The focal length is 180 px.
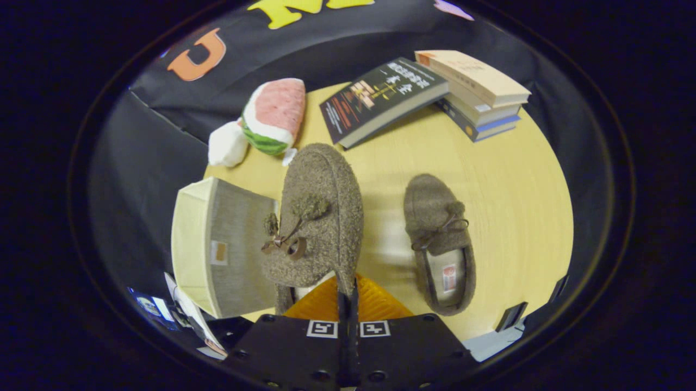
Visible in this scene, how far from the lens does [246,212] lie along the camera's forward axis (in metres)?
0.269

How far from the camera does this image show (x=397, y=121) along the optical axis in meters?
0.352

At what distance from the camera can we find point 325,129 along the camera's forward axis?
399 millimetres

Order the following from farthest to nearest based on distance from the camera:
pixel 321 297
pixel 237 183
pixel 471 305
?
pixel 237 183, pixel 471 305, pixel 321 297

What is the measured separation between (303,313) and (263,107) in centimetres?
43.2

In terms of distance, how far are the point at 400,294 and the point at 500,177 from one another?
0.305 metres

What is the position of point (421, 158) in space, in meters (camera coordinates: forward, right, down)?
(0.307, 0.129, -0.089)

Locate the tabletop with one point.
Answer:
(517, 217)

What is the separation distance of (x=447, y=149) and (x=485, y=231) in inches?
7.58

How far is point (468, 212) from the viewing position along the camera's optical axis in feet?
0.811

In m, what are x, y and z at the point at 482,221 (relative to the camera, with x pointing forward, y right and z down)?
(0.233, 0.218, 0.044)

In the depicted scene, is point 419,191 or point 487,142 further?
point 487,142

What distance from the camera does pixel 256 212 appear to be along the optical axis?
296 millimetres

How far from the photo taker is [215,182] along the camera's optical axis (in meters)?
0.208

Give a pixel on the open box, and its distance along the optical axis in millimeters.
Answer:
(217,247), 192 millimeters

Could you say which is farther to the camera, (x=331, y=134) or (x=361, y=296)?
(x=331, y=134)

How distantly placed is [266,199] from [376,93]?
13.21 inches

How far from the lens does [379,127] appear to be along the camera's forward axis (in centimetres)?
31.3

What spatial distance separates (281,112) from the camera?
323mm
